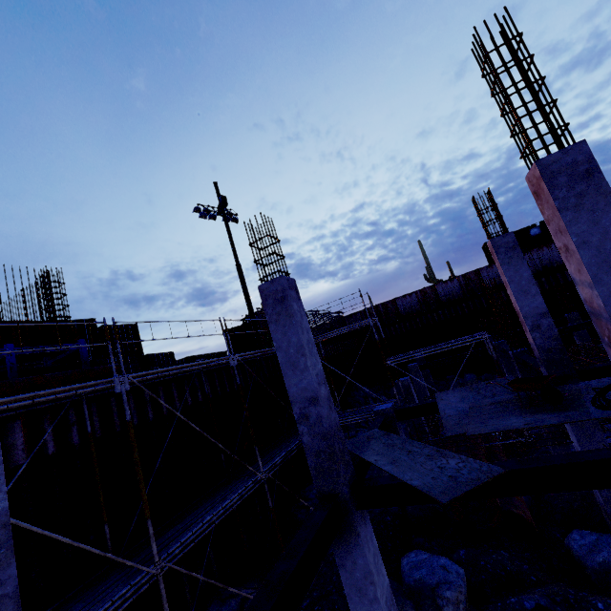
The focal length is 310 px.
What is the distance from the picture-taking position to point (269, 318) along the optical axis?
6.18 meters

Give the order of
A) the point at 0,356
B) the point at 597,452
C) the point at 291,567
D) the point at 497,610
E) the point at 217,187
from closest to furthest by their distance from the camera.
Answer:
the point at 291,567
the point at 597,452
the point at 497,610
the point at 0,356
the point at 217,187

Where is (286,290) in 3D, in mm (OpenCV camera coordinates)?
(-370, -294, 6074)

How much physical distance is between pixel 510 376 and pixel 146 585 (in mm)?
10741

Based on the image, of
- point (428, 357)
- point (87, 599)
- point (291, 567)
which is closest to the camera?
point (291, 567)

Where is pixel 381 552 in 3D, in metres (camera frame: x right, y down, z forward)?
(2.23, 7.25, 8.97)

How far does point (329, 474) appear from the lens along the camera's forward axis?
219 inches

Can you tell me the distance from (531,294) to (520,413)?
12.7 feet

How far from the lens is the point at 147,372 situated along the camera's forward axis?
756 cm

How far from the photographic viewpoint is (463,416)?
7.32 metres

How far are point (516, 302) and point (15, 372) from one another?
1398 cm

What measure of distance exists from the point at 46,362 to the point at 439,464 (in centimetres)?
1278

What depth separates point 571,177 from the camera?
4.23 meters

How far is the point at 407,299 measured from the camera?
31.0 metres

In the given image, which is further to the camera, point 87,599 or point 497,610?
point 497,610

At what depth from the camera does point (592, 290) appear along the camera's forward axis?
420 centimetres

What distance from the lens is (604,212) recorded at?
4.07 meters

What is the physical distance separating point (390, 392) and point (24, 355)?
2444cm

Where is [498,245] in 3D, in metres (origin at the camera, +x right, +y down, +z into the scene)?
(5.60, -1.73, 8.85)

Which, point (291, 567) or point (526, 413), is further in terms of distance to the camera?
point (526, 413)

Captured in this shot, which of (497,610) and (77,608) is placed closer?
(77,608)

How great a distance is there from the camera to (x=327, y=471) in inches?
219

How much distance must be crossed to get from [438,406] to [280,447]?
678cm
